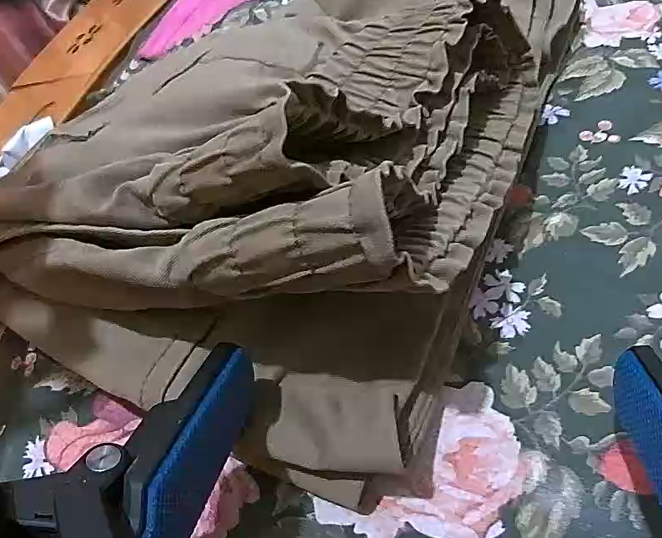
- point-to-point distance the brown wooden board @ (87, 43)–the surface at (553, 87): 32in
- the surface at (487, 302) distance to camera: 6in
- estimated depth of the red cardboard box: not in the image
